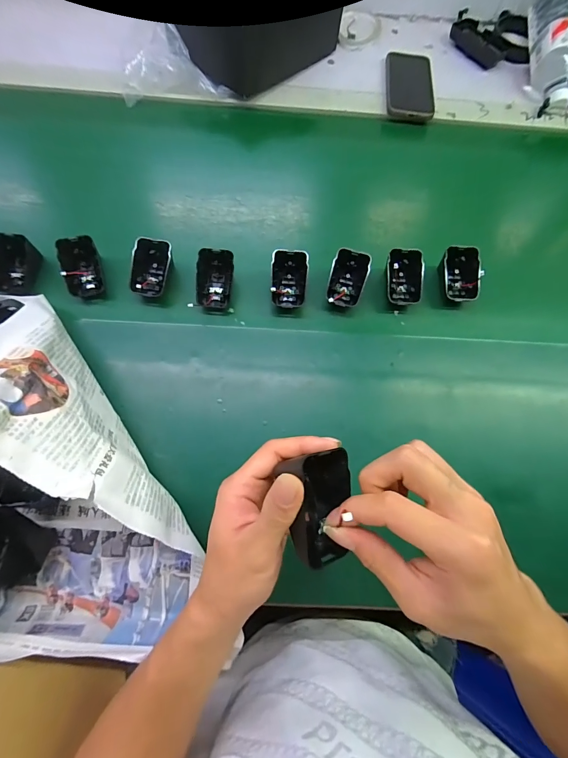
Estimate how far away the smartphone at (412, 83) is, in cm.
57.3
